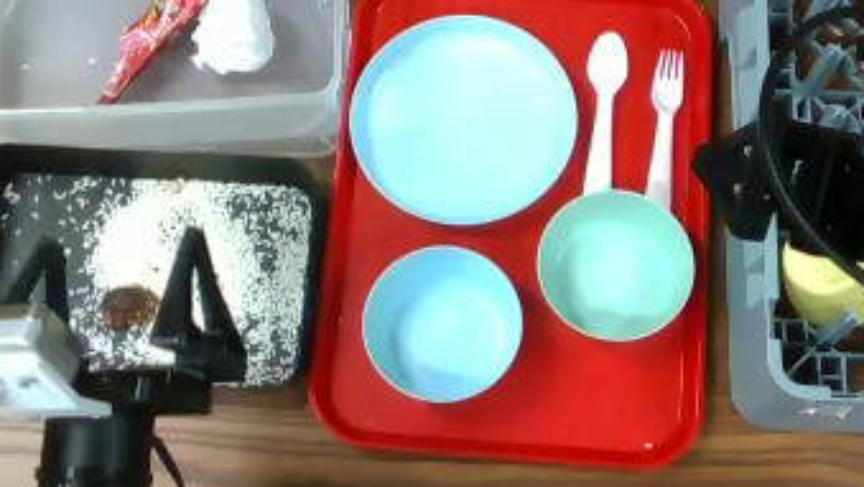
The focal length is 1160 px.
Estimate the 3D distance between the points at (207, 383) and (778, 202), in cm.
33.1
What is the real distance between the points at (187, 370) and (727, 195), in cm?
31.6
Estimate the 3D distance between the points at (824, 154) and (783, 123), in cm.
2.6
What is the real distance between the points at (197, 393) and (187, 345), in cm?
5.2
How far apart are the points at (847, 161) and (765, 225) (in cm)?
5.3
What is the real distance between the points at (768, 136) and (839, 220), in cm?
5.9
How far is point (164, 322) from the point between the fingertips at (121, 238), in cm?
8.4
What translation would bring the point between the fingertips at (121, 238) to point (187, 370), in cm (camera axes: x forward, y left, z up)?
-2.0, -4.3, -7.4
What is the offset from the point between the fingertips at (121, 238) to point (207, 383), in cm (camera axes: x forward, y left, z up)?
-1.1, -5.3, -8.2
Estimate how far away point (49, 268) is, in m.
0.683
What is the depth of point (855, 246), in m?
0.615
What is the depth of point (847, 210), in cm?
60.8
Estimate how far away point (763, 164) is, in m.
0.602
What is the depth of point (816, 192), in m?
0.597
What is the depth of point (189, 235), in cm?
64.8
